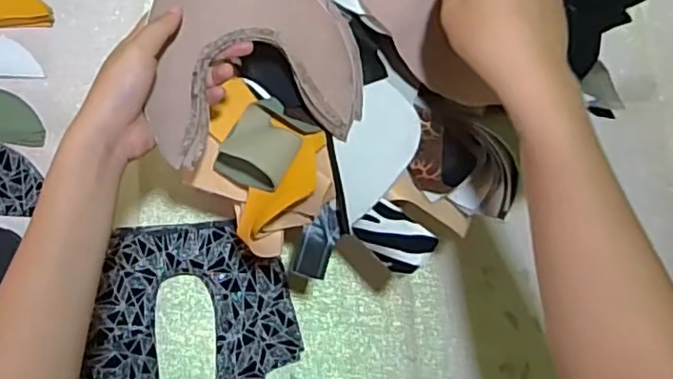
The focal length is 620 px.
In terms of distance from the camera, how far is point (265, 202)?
0.478m

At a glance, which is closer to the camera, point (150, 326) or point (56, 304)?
point (56, 304)

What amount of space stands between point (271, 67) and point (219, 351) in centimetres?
26.7

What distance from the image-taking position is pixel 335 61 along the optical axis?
1.551 ft

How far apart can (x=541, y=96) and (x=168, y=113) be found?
244mm

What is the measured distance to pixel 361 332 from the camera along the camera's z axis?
1.989ft

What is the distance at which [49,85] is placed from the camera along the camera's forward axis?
1.988 ft

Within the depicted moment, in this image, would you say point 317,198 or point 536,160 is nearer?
point 536,160

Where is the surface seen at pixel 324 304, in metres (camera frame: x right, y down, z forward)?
(-0.017, 0.108, 0.605)

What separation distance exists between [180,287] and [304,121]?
0.215 m

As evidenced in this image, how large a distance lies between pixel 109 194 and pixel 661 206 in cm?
53.0

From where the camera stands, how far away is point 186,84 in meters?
0.444

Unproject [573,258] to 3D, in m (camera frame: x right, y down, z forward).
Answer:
(0.128, 0.038, 0.388)

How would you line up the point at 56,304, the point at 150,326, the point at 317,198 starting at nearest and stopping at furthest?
1. the point at 56,304
2. the point at 317,198
3. the point at 150,326

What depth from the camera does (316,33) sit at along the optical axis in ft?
1.529

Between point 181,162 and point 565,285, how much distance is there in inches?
10.20

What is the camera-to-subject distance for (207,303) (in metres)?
0.584

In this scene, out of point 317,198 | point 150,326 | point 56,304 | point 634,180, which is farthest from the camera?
point 634,180

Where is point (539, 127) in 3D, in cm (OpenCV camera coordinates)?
(11.0, -3.6, 38.5)

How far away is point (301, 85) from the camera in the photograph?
470mm

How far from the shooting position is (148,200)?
0.596 m

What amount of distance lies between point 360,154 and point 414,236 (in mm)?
72
